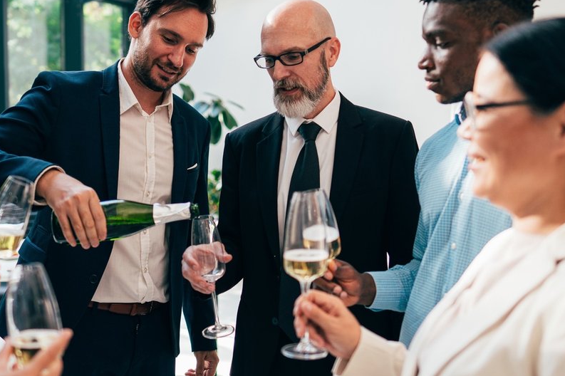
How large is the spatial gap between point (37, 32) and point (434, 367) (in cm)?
653

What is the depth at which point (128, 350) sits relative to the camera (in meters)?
2.36

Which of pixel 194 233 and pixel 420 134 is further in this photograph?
pixel 420 134

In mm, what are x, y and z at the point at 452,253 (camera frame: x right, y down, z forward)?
(402, 155, 1944)

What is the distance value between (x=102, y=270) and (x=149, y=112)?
21.0 inches

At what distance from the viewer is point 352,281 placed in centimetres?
204

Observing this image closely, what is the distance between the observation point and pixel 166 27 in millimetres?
2368

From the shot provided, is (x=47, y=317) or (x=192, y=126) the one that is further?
(x=192, y=126)

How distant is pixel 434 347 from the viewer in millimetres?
1322

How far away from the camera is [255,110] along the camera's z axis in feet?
29.3

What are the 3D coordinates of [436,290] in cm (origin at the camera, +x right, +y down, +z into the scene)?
(37, 25, 198)

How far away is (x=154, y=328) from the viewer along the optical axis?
2420mm

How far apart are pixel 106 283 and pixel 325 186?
0.72 metres

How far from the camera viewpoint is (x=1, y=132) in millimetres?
2257

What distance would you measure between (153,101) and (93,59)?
5.86 metres

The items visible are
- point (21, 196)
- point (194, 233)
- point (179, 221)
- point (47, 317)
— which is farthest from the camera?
point (179, 221)

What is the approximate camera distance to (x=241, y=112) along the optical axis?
9012 millimetres

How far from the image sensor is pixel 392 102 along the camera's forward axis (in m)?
8.32

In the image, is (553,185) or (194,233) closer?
(553,185)

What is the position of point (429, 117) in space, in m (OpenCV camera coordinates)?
(1.47, -0.71, 8.14)

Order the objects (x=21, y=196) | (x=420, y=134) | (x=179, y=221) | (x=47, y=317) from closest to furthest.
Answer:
(x=47, y=317) → (x=21, y=196) → (x=179, y=221) → (x=420, y=134)

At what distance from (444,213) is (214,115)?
626 cm

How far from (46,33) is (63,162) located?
526cm
